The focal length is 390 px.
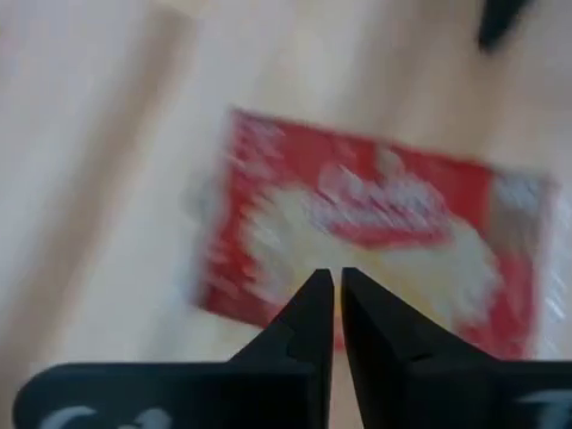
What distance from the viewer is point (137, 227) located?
20.4cm

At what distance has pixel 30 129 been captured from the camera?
221 millimetres

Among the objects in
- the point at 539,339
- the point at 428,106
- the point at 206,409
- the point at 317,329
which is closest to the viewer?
the point at 206,409

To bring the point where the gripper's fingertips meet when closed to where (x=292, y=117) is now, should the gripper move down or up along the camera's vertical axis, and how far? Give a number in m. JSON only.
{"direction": "up", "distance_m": 0.073}

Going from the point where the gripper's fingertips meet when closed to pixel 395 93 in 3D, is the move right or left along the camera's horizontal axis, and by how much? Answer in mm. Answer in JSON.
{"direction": "right", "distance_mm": 46}

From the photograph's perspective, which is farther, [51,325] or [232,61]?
[232,61]

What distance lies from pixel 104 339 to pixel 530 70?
269 millimetres

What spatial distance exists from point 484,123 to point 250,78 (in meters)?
0.132

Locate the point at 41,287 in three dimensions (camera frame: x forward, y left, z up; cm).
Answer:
(20.0, 12.5, -3.7)

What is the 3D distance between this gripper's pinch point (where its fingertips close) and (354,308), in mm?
24

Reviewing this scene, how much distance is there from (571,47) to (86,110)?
0.278 meters

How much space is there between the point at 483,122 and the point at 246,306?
0.159m

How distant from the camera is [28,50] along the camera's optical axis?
0.762ft

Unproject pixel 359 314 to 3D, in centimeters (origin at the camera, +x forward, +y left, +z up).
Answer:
(8.2, -1.6, -2.1)

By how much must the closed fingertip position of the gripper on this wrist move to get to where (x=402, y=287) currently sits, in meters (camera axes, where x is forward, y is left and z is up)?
(0.072, -0.041, -0.015)

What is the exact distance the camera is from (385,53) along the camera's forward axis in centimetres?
21.9

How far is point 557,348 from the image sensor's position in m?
0.178

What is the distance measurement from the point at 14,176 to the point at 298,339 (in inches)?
8.49

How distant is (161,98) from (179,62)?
0.024 metres

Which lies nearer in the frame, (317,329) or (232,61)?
(317,329)

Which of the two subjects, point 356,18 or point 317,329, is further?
point 356,18

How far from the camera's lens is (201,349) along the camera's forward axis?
0.188 meters

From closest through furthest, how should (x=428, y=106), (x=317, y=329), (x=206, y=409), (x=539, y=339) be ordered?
(x=206, y=409) < (x=317, y=329) < (x=539, y=339) < (x=428, y=106)

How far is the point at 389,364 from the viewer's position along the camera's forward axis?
6.4 centimetres

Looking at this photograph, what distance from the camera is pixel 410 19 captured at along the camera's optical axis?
0.222 metres

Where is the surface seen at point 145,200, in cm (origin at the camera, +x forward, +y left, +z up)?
(20.7, 7.4, 0.7)

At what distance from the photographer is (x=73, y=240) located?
0.671 feet
